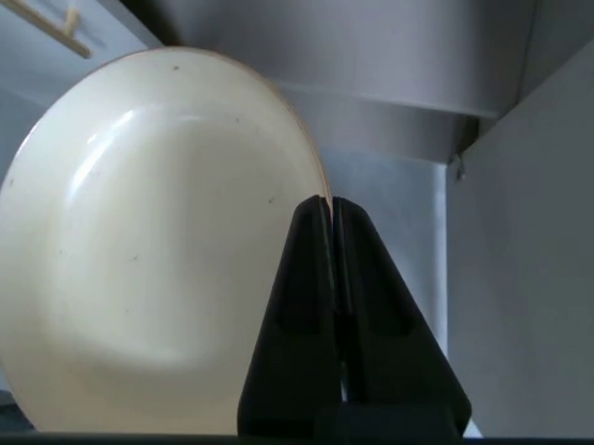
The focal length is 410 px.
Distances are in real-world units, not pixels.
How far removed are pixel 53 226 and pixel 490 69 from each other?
0.452 metres

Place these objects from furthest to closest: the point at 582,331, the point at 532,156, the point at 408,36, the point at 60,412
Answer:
the point at 408,36, the point at 532,156, the point at 582,331, the point at 60,412

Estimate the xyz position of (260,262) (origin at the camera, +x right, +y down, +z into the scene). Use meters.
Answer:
(-0.016, 0.017, 0.175)

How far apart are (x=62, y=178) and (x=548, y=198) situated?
339 millimetres

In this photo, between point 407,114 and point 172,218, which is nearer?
point 172,218

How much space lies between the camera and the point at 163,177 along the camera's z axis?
187mm

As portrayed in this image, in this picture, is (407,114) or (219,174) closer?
(219,174)

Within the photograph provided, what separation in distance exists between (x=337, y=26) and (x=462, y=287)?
1.353 feet

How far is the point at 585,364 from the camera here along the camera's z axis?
258 millimetres

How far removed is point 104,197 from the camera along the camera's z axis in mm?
194

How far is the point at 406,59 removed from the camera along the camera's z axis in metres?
0.465

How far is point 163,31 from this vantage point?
1.721 feet

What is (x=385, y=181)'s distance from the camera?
0.881m

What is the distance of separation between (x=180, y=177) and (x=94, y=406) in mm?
105

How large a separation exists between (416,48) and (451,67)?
4.5cm

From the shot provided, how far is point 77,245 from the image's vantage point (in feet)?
0.631

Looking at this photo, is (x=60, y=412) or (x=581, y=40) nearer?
(x=60, y=412)

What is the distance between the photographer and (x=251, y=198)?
0.176m

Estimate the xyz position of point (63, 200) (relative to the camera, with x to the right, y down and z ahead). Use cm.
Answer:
(-11.1, -1.0, 19.2)

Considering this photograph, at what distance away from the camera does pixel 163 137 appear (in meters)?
0.186

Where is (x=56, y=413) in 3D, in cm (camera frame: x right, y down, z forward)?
(-9.9, 7.9, 16.5)

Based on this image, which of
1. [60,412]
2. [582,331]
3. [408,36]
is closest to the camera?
[60,412]

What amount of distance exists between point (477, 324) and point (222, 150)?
0.473 metres
